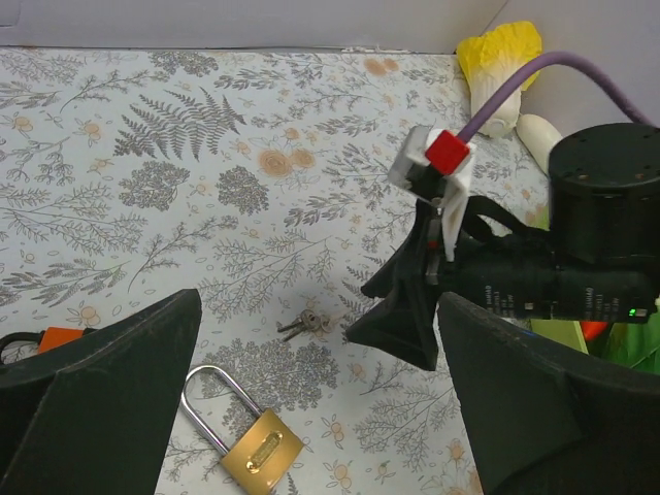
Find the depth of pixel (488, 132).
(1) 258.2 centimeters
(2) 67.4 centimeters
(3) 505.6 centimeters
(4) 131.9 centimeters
2
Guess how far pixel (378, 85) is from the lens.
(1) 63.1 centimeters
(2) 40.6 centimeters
1
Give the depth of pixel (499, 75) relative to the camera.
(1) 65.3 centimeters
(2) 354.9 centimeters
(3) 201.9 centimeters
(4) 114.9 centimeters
1
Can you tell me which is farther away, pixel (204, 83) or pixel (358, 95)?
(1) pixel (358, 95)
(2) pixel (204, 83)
1
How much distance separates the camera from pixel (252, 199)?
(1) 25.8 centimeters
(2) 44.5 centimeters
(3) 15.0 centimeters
2
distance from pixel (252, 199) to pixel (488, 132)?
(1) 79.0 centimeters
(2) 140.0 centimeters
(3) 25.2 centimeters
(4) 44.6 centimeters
4
